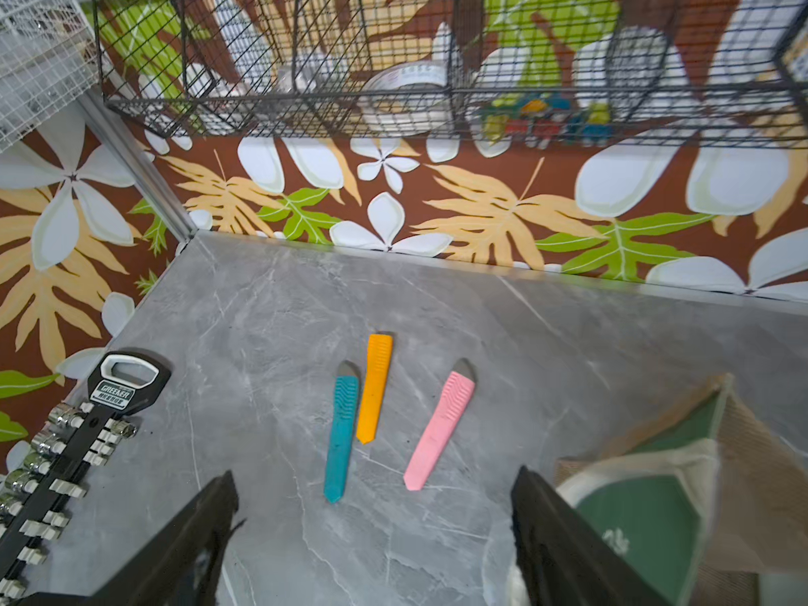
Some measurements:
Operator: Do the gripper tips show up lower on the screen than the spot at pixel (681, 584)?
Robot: no
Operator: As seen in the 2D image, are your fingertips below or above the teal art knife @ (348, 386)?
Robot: below
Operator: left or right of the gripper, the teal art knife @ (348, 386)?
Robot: left
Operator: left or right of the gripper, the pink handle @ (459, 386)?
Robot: right
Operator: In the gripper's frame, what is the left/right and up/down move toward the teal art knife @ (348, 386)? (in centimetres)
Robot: 2.5 centimetres left, then 20.9 centimetres down
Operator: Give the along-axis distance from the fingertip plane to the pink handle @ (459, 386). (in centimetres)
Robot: 27.8 centimetres
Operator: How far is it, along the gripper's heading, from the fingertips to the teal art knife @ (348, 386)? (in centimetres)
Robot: 29.8 centimetres
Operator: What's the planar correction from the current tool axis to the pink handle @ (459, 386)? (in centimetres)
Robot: 11.7 centimetres right, then 19.1 centimetres down
